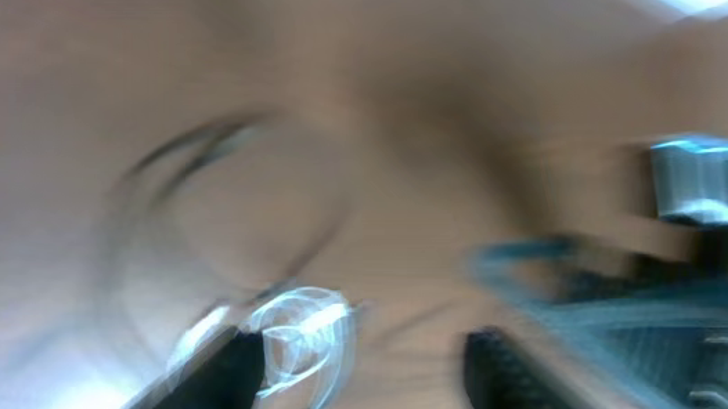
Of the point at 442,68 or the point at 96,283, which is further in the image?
the point at 442,68

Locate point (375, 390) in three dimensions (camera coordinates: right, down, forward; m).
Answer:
(0.012, 0.195, 0.476)

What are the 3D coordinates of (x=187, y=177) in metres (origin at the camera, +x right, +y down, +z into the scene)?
(-0.156, -0.024, 0.396)

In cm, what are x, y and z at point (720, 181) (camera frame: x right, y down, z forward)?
(17.1, -1.1, 21.3)

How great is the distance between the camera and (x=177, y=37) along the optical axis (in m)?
0.40

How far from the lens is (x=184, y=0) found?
408 mm

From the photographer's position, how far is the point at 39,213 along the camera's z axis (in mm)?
338

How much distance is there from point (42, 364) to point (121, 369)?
5.3cm

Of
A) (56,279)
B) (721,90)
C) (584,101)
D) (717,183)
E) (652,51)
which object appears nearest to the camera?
(717,183)

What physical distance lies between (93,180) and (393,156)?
298mm

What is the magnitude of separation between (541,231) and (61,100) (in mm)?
581

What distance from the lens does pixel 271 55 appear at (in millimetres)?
448

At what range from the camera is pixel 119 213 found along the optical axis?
0.37m

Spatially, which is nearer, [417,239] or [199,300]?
[199,300]

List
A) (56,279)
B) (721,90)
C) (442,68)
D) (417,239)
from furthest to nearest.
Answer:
(721,90), (442,68), (417,239), (56,279)

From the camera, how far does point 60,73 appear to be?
13.89 inches

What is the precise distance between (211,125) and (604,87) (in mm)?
663

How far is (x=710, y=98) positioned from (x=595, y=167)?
30.5 centimetres

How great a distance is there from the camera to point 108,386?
0.35 meters

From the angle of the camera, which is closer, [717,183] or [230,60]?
[717,183]

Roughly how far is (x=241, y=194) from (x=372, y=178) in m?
0.15

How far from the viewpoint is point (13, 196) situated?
331mm

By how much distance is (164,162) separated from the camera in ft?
1.27
